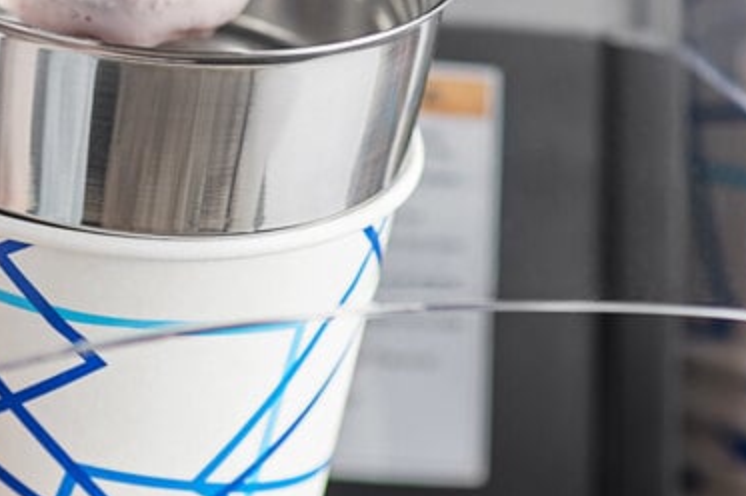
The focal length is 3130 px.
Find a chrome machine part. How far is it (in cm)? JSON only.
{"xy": [143, 107], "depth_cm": 43.3}
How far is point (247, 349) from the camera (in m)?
0.456
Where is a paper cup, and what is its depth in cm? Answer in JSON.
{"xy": [85, 417], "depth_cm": 45.7}
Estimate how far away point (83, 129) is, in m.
0.437
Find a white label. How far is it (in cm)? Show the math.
Position in the image: (437, 263)
Edge pixels: (405, 483), (473, 67)
Apparent size = √((473 − 405)² + (483 − 67)²) = 422 px
True size ≈ 8.2 cm
Depth = focal length × true size ÷ apparent size = 3130 × 8.2 ÷ 422 = 60.8 cm
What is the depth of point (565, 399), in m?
0.623
